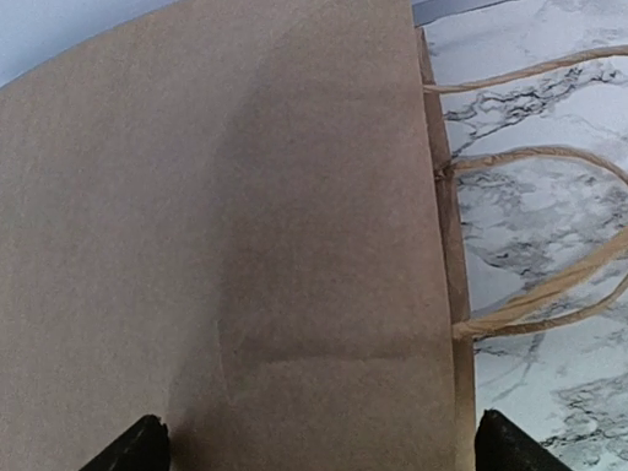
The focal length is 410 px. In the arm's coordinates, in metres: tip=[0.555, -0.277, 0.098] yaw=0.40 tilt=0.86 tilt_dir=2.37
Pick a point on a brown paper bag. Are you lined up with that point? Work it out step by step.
Brown paper bag: pixel (190, 237)
Going straight down, the gripper lands at: (320, 439)
Gap right in the picture ≈ -0.043 m
Gap up in the picture ≈ 0.058 m
Picture right, in the arm's axes = (cos(yaw), sin(yaw)) = (cos(0.40), sin(0.40)) = (0.921, 0.389)
Picture up, in the arm's axes = (-sin(yaw), cos(yaw)) = (-0.389, 0.921)
Move = gap right × picture right + gap up × picture up = -0.043 × (0.921, 0.389) + 0.058 × (-0.389, 0.921) = (-0.062, 0.037) m
Target = tip + move = (0.555, -0.277) + (-0.062, 0.037) = (0.493, -0.240) m
Length of the move = √((-0.062)² + 0.037²) = 0.072 m
Lined up (within 0.02 m)? 0.072 ≥ 0.02, so no
